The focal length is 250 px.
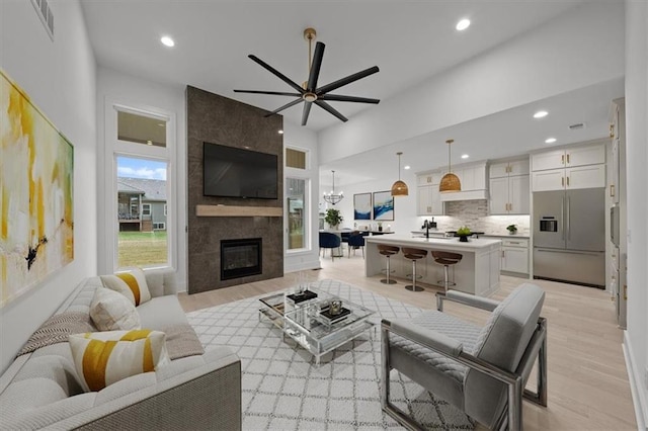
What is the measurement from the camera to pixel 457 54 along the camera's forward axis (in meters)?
3.14

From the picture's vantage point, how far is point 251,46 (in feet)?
10.0

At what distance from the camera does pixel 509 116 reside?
125 inches

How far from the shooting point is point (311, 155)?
5883mm

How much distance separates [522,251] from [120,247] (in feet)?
23.7

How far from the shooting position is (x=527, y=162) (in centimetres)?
527

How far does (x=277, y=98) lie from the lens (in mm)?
4391

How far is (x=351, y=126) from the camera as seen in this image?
5043 mm

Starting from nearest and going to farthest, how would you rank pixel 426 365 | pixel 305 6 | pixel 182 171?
pixel 426 365 < pixel 305 6 < pixel 182 171

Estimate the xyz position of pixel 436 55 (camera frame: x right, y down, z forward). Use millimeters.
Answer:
(1435, -2040, 3170)

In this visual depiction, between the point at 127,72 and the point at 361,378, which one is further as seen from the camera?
the point at 127,72

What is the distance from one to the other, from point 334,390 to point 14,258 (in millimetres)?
1928

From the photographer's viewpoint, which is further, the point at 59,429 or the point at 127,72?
the point at 127,72

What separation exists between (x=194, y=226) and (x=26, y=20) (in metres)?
3.12

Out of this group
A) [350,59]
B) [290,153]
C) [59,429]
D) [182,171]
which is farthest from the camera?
[290,153]

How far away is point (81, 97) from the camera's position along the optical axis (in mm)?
2514

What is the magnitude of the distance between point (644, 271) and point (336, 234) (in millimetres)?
6013

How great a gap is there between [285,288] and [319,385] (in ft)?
8.41

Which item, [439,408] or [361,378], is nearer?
[439,408]

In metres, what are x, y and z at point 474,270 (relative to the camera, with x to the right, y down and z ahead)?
(2.35, 0.86, 3.90)

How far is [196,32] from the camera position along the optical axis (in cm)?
285

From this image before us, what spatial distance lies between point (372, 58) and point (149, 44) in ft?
9.07

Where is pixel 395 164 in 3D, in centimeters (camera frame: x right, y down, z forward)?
(178, -128, 623)
